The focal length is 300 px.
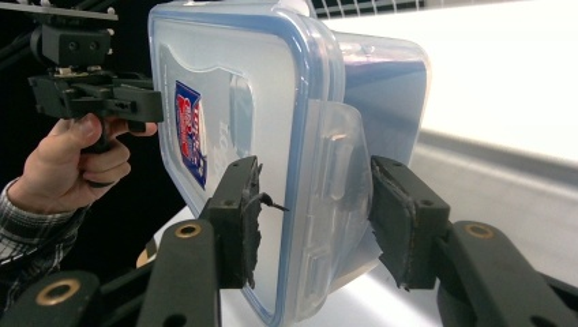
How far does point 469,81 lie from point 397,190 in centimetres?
50.0

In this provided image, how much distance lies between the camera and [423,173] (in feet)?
1.24

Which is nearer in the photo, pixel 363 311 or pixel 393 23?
pixel 363 311

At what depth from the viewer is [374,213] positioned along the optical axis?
0.310 ft

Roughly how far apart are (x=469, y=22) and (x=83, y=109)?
69.2 centimetres

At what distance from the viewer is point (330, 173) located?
9.0 centimetres

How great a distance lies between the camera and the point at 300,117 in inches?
3.21

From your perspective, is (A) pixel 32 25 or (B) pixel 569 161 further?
(B) pixel 569 161

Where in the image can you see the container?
(225,75)

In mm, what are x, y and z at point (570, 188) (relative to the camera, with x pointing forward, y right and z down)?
(293, 280, 25)

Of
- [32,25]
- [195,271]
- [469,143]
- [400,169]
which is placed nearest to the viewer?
[195,271]

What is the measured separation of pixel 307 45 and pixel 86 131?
225 mm

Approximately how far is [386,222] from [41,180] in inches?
11.93

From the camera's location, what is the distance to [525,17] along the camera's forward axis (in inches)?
21.20

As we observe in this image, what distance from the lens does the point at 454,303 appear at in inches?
2.55

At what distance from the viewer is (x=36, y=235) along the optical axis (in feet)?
0.99

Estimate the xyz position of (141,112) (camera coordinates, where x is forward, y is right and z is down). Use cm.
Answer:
(21.7, -10.8, -3.7)

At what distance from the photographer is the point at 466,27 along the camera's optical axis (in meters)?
0.59
